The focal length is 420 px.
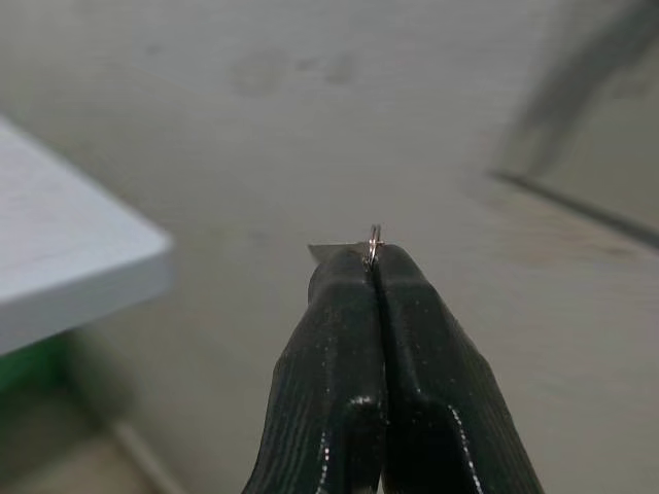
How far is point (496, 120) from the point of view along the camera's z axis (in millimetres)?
278

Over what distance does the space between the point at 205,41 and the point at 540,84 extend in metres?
0.347

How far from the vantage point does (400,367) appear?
6.1 cm

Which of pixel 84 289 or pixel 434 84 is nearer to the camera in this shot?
pixel 84 289

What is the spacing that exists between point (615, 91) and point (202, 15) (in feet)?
1.294

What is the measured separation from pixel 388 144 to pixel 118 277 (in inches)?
8.64

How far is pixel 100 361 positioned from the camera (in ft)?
2.896

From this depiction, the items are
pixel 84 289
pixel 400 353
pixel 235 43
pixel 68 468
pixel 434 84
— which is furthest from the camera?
pixel 68 468

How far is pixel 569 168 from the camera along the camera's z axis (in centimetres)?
25.8

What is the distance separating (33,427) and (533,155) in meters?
1.092

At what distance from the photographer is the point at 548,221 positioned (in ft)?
0.895

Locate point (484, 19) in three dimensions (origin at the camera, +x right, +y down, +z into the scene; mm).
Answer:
(101, -146, 268)

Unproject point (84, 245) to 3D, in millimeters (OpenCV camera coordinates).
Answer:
(-160, 2, 271)

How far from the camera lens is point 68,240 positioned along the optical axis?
0.274 metres

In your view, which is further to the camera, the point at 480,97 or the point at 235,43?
the point at 235,43

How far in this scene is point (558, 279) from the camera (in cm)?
27.6

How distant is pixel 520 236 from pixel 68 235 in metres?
0.309

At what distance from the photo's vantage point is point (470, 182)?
0.299 m

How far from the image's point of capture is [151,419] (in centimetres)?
83.2

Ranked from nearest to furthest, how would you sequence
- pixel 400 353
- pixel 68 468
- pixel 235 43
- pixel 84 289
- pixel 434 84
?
pixel 400 353 → pixel 84 289 → pixel 434 84 → pixel 235 43 → pixel 68 468

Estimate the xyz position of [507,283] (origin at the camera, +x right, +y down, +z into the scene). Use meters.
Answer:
(0.128, 0.030, 0.297)

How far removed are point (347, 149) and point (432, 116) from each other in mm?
83

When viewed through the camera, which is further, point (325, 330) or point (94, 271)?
point (94, 271)
